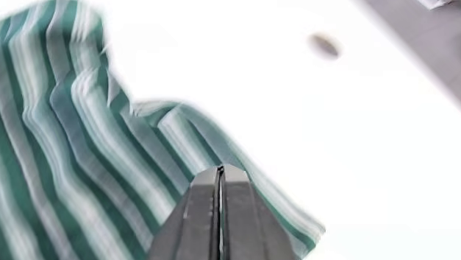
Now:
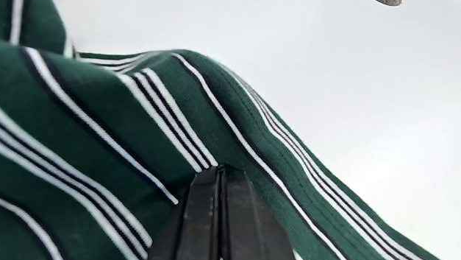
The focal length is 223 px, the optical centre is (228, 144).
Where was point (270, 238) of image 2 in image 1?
on the gripper
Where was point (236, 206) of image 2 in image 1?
on the gripper
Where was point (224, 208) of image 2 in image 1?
on the gripper
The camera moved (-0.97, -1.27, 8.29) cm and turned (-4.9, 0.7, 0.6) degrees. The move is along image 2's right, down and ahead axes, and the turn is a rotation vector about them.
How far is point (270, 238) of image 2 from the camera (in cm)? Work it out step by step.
In image 1: it moves with the camera, so can't triangulate
Depth ≈ 6.0 cm
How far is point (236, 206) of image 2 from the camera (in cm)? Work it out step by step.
In image 1: it moves with the camera, so can't triangulate
Depth ≈ 6.8 cm
